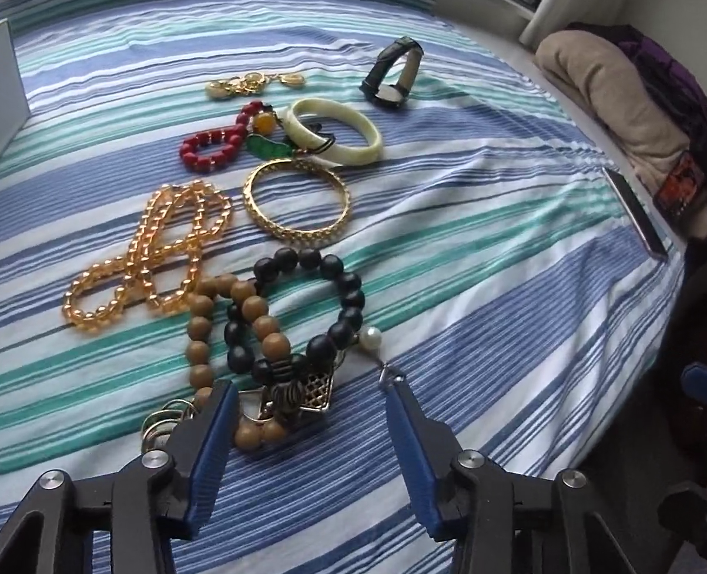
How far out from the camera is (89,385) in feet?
0.415

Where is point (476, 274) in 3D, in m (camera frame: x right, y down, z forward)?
(0.083, -0.008, 0.233)

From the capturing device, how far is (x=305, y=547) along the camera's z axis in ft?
0.402

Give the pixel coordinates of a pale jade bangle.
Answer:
(336, 130)

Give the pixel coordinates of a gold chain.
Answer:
(251, 83)

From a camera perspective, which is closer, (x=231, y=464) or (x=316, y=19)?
(x=231, y=464)

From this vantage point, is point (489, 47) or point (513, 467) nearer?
point (513, 467)

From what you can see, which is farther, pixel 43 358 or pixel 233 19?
pixel 233 19

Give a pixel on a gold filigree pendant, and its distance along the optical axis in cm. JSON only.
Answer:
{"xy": [307, 393], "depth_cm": 14.6}

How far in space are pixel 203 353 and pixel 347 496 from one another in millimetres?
90

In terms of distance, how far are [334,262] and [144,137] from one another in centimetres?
16.8

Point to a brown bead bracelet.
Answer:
(219, 343)

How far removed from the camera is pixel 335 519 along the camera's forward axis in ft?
0.436

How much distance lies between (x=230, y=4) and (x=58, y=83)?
295mm

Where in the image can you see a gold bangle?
(297, 200)

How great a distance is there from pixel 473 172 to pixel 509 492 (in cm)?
27.3

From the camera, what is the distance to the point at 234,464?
5.24 inches

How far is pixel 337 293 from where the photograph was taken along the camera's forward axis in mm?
191

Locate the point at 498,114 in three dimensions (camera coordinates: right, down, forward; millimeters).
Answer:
(180, -207, 378)

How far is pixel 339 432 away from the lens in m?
0.154

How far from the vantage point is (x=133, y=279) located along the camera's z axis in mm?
155

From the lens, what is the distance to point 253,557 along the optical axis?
0.373 ft

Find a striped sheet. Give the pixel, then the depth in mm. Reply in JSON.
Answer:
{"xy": [489, 272], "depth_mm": 235}
